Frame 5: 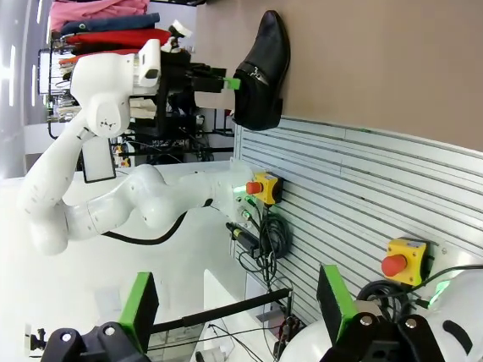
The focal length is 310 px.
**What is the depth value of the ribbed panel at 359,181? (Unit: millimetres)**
Approximately 671 mm.

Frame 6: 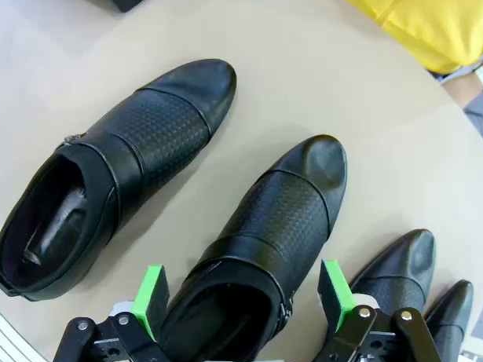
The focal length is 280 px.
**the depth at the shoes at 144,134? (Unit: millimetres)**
Approximately 199 mm.

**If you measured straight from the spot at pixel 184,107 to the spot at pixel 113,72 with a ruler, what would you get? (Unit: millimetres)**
Approximately 112 mm.

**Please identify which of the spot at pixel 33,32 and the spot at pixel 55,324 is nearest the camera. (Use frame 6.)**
The spot at pixel 55,324.

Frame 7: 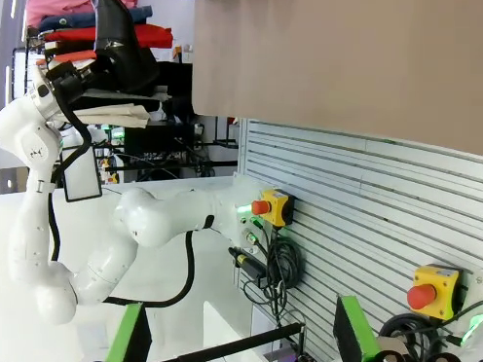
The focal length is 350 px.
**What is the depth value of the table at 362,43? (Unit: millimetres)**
Approximately 507 mm.

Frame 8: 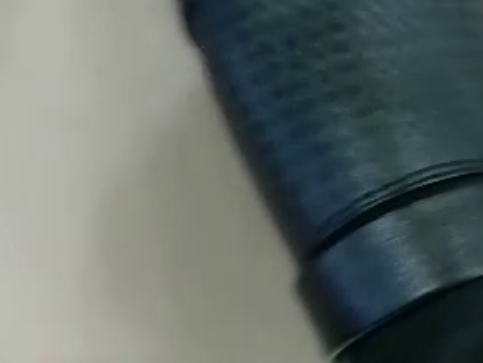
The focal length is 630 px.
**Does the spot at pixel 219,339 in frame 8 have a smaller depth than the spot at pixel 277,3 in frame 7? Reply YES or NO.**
YES.

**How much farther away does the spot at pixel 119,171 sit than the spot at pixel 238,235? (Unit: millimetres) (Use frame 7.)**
Approximately 2262 mm.

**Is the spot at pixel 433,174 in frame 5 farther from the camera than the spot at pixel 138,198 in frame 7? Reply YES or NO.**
NO.

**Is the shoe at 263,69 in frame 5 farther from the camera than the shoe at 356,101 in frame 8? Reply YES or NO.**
YES.

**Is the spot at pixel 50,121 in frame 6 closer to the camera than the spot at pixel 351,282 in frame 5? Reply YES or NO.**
YES.

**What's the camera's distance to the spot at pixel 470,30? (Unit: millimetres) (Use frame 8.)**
Approximately 156 mm.

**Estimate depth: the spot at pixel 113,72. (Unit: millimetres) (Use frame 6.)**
Approximately 270 mm.

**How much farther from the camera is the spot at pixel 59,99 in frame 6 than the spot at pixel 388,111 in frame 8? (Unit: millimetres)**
110 mm.

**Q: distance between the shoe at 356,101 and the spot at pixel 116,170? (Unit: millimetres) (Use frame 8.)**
Approximately 102 mm.

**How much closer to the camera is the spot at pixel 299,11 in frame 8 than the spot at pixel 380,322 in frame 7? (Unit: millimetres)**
520 mm.

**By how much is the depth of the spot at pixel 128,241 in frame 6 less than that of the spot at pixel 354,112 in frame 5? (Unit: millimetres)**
255 mm.

